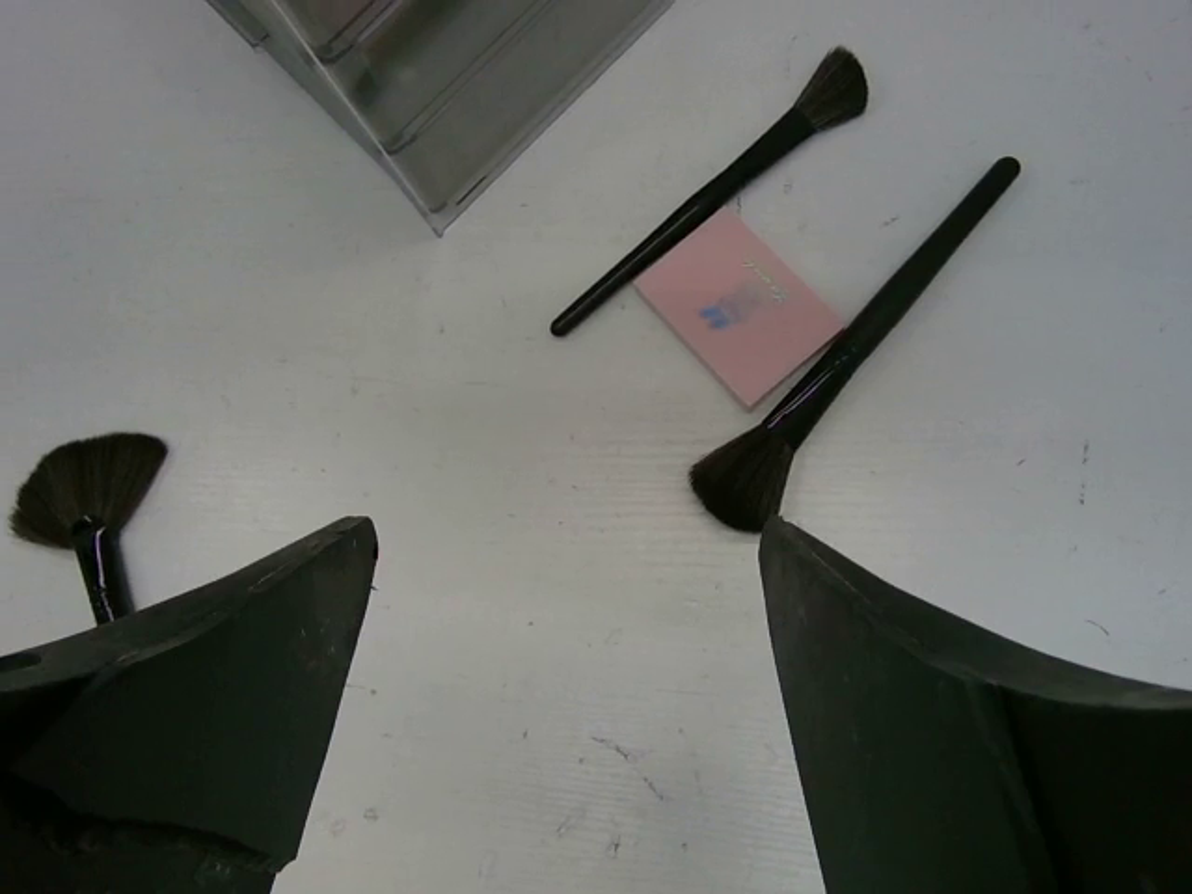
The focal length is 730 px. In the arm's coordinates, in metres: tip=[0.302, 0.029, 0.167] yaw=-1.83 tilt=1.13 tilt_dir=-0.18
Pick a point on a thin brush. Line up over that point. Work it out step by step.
Thin brush: pixel (714, 190)
Where the gripper would land: (641, 585)
Gap right in the image ≈ 0.034 m
Gap up in the image ≈ 0.167 m
Image right, in the arm's axes = (cos(yaw), sin(yaw)) = (cos(-1.83), sin(-1.83)) = (-0.256, -0.967)
Image up, in the arm's axes = (-sin(yaw), cos(yaw)) = (0.967, -0.256)
Move = gap right * image right + gap up * image up = 0.034 * (-0.256, -0.967) + 0.167 * (0.967, -0.256) = (0.153, -0.076) m
New position = tip + move = (0.302, 0.029) + (0.153, -0.076) = (0.455, -0.047) m
Distance to move = sqrt(0.153^2 + (-0.076)^2) = 0.171 m
Lined up already (within 0.02 m)? 0.171 >= 0.02, so no
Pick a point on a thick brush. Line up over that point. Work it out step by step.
Thick brush: pixel (894, 302)
Where the gripper would land: (641, 585)
Gap right in the image ≈ 0.104 m
Gap up in the image ≈ 0.111 m
Image right, in the arm's axes = (cos(yaw), sin(yaw)) = (cos(-1.83), sin(-1.83)) = (-0.256, -0.967)
Image up, in the arm's axes = (-sin(yaw), cos(yaw)) = (0.967, -0.256)
Move = gap right * image right + gap up * image up = 0.104 * (-0.256, -0.967) + 0.111 * (0.967, -0.256) = (0.081, -0.129) m
New position = tip + move = (0.302, 0.029) + (0.081, -0.129) = (0.383, -0.100) m
Distance to move = sqrt(0.081^2 + (-0.129)^2) = 0.152 m
Lined up already (within 0.02 m)? 0.152 >= 0.02, so no
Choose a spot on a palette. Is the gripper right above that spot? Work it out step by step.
Palette: pixel (740, 306)
Where the gripper would land: (641, 585)
Gap right in the image ≈ 0.043 m
Gap up in the image ≈ 0.112 m
Image right, in the arm's axes = (cos(yaw), sin(yaw)) = (cos(-1.83), sin(-1.83)) = (-0.256, -0.967)
Image up, in the arm's axes = (-sin(yaw), cos(yaw)) = (0.967, -0.256)
Move = gap right * image right + gap up * image up = 0.043 * (-0.256, -0.967) + 0.112 * (0.967, -0.256) = (0.097, -0.070) m
New position = tip + move = (0.302, 0.029) + (0.097, -0.070) = (0.399, -0.041) m
Distance to move = sqrt(0.097^2 + (-0.070)^2) = 0.120 m
Lined up (within 0.02 m)? 0.120 >= 0.02, so no
